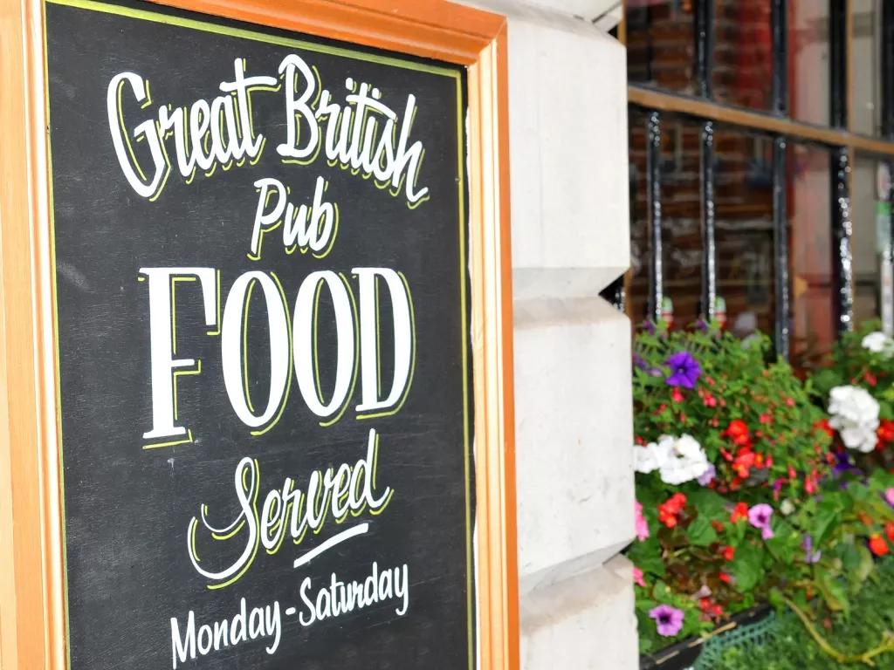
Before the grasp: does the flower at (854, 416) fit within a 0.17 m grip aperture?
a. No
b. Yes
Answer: b
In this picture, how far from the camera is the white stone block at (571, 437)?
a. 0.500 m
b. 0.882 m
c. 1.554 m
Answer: c
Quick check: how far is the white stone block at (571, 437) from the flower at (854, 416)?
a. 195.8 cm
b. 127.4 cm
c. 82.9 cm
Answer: c
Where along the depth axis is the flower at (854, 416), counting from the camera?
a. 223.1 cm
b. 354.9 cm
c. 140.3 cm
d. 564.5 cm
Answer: a
